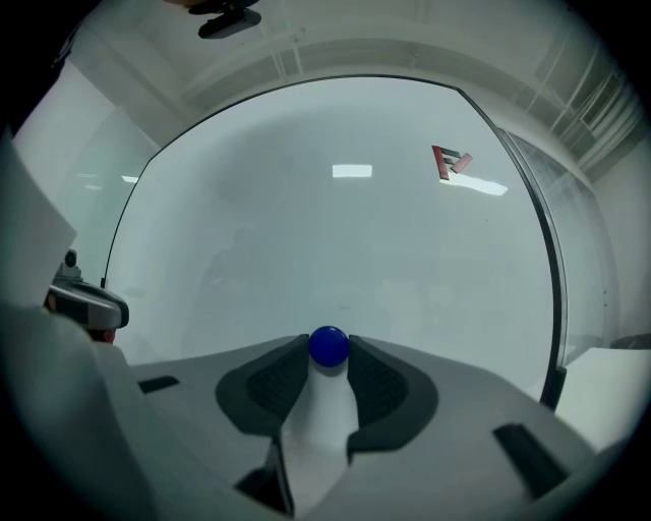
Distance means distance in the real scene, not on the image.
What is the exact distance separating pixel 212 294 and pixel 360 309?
15.2cm

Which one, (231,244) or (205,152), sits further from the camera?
(205,152)

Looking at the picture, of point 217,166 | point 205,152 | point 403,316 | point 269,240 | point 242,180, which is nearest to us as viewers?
point 403,316

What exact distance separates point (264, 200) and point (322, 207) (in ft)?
0.228

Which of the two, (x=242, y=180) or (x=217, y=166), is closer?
(x=242, y=180)

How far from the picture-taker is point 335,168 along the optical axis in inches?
6.06

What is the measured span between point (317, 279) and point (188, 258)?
0.182 metres

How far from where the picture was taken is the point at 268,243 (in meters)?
0.144

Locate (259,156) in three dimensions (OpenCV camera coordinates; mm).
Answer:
(-95, -148, 186)

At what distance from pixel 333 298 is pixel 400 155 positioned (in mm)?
170

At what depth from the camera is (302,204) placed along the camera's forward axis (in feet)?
0.488

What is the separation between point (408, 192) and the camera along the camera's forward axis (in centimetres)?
13.1

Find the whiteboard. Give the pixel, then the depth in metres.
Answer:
[335, 224], 0.136 metres

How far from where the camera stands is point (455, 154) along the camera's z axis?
13.3 centimetres

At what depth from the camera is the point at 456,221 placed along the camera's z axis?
116 mm

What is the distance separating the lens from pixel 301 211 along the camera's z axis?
0.147 m

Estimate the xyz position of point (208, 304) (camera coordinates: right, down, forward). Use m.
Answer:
(-0.129, 0.049, 0.140)

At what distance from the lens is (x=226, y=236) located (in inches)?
6.25

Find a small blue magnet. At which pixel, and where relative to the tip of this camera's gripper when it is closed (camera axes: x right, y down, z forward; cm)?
[329,346], offset (0.9, 0.9, -0.6)
